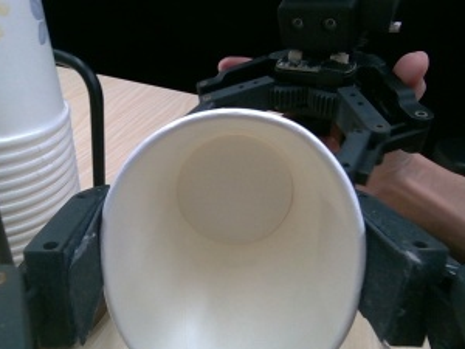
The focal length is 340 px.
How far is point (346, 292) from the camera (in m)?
0.078
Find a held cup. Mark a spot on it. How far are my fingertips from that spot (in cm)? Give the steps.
Where the fingertips would meet: at (214, 208), depth ≈ 11.4 cm
Held cup: at (233, 233), depth ≈ 12.2 cm
Forward = object depth − fingertip depth = 12.2 − 11.4 = 0.8 cm
Right of the fingertips ≈ 0.7 cm
Down from the fingertips ≈ 1.0 cm
Distance = √(forward² + right² + down²) = √(0.8² + 0.7² + 1.0²) = 1.5 cm
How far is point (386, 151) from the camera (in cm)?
16.2
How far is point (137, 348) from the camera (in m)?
0.082
